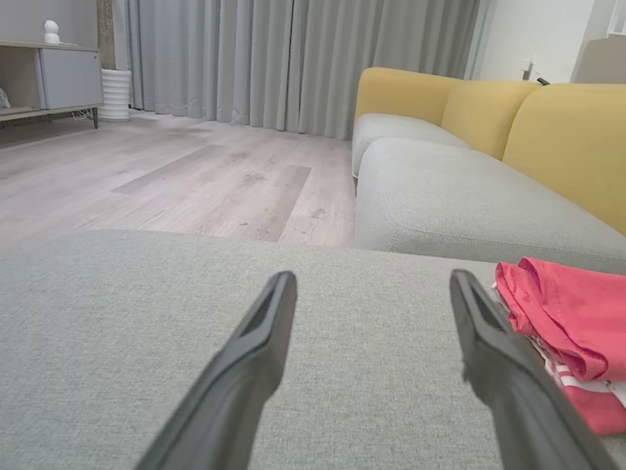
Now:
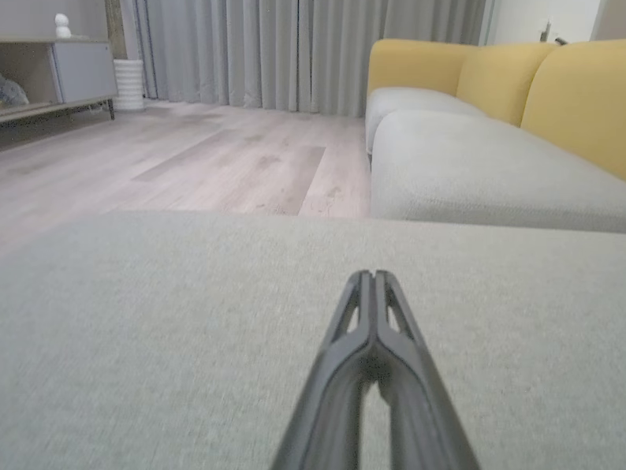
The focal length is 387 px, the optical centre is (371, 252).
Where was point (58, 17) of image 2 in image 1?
[48, 24]
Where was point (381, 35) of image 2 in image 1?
[371, 62]
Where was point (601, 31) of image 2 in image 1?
[581, 73]
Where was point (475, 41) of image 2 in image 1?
[460, 75]
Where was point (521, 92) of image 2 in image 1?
[504, 127]
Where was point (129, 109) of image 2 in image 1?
[114, 118]
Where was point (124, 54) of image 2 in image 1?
[113, 63]
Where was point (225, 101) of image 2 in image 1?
[213, 116]
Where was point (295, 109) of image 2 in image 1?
[282, 128]
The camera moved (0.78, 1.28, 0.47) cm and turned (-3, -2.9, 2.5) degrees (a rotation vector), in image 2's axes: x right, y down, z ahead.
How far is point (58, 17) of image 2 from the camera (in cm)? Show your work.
In image 1: (48, 24)
Lens distortion: too large to triangulate
Depth ≈ 217.3 cm
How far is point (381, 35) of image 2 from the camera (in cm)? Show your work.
In image 1: (371, 62)
Lens distortion: small
Without the rotation = (371, 62) rotated by (3, 2.9, -2.5) degrees = (382, 36)
Shift in x = 382 - 381 = 1 px, too small to triangulate
Depth ≈ 327.0 cm
